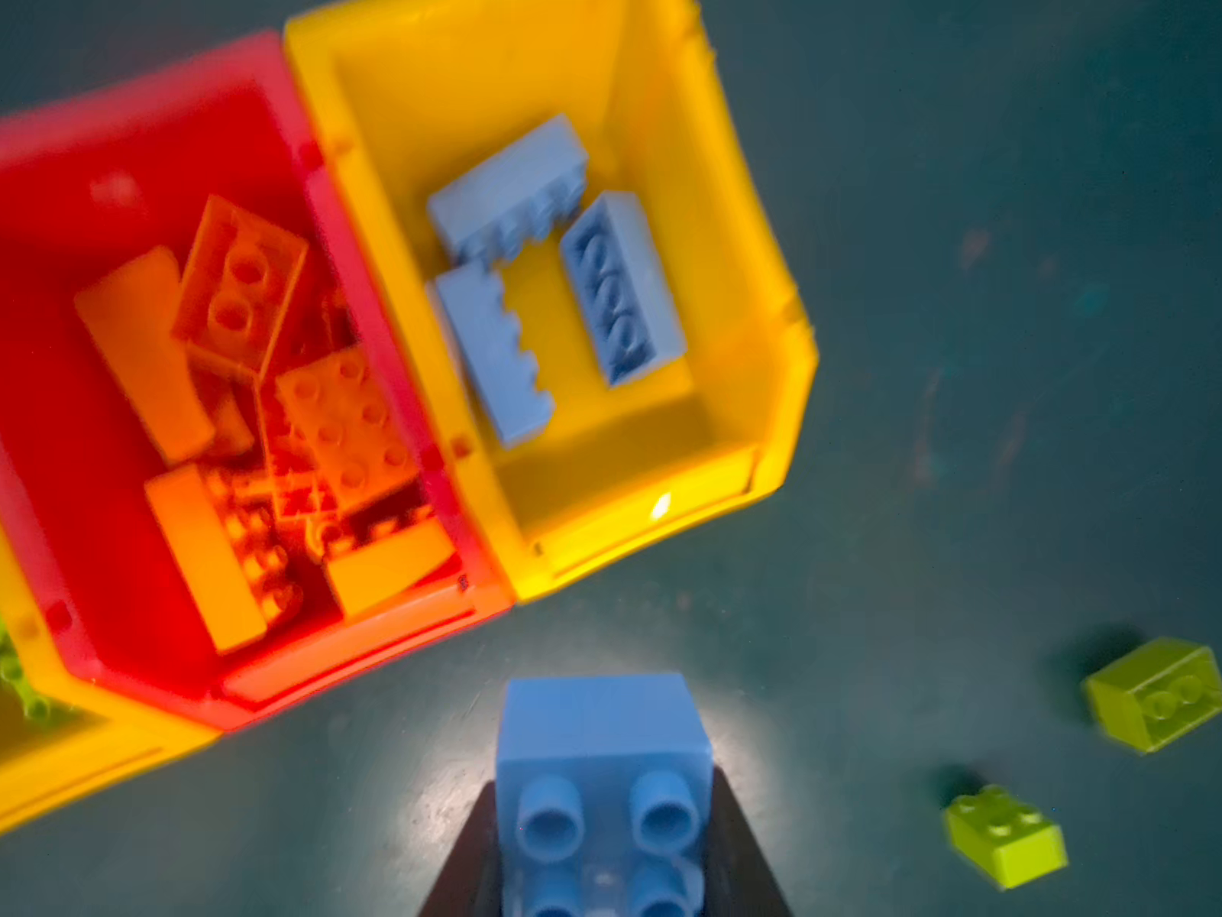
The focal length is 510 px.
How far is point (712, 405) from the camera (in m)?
0.229
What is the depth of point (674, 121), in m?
0.177
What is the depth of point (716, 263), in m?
0.184
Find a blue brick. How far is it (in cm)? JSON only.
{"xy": [604, 759], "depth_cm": 7.7}
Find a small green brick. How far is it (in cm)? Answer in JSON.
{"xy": [1158, 692], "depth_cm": 25.4}
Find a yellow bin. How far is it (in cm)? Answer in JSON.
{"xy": [431, 81], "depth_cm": 17.3}
